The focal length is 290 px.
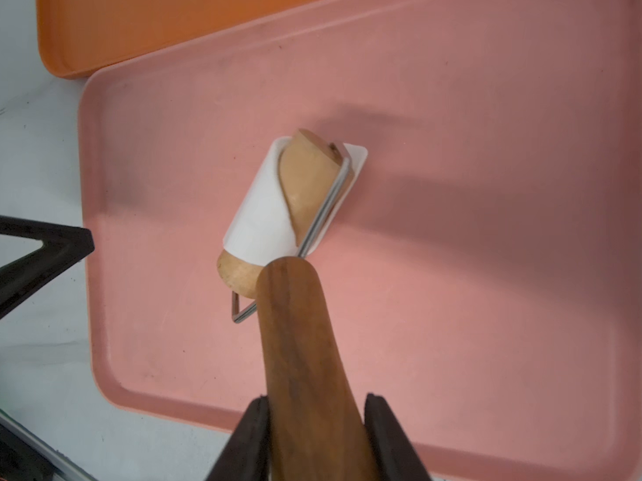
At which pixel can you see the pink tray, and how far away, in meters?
(501, 234), 0.171 meters

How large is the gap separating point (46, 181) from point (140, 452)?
0.259 metres

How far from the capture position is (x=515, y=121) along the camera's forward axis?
168 millimetres

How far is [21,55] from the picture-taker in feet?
0.987

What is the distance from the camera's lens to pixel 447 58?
0.179 meters

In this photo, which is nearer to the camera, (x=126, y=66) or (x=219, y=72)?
(x=219, y=72)

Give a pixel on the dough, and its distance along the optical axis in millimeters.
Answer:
[260, 210], 152 millimeters

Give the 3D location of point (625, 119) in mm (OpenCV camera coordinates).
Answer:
(157, -58, 153)

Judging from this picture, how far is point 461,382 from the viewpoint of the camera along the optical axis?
7.00 inches

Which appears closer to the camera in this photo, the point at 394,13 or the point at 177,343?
the point at 394,13

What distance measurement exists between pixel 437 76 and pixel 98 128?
28.7 centimetres

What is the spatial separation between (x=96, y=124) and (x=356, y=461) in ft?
1.077

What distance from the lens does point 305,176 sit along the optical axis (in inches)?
5.80

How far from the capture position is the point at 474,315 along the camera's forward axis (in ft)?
0.575

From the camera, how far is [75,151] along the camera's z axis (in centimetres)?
27.7

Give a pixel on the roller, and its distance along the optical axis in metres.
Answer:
[311, 182], 0.147 metres

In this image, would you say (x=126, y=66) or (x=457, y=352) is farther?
(x=126, y=66)

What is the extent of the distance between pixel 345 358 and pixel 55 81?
14.28 inches

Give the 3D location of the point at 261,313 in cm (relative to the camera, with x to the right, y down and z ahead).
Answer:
(-2.1, 2.4, 10.1)

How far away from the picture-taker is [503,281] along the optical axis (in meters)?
0.171
